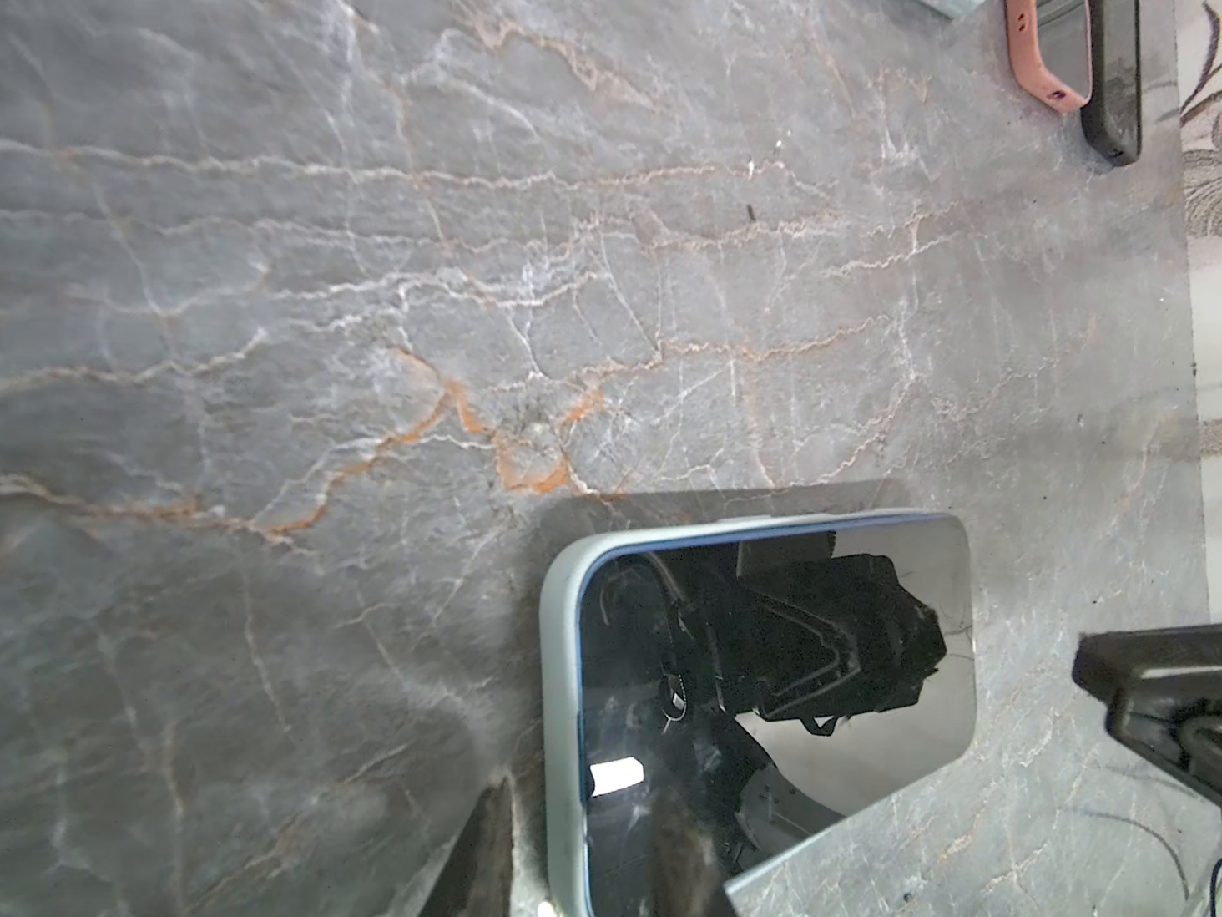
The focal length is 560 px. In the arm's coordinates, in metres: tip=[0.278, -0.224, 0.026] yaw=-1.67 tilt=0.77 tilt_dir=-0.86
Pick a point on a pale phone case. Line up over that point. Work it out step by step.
Pale phone case: pixel (561, 694)
Going straight down, the gripper lands at: (548, 795)
Gap right in the image ≈ 0.001 m
Gap up in the image ≈ 0.017 m
Image right, in the arm's axes = (cos(yaw), sin(yaw)) = (cos(-1.67), sin(-1.67)) = (-0.099, -0.995)
Image up, in the arm's axes = (-sin(yaw), cos(yaw)) = (0.995, -0.099)
Move = gap right × image right + gap up × image up = 0.001 × (-0.099, -0.995) + 0.017 × (0.995, -0.099) = (0.017, -0.003) m
Target = tip + move = (0.278, -0.224) + (0.017, -0.003) = (0.295, -0.227) m
Length of the move = √(0.017² + (-0.003)²) = 0.017 m
Already lined up (within 0.02 m)? 0.017 < 0.02, so yes
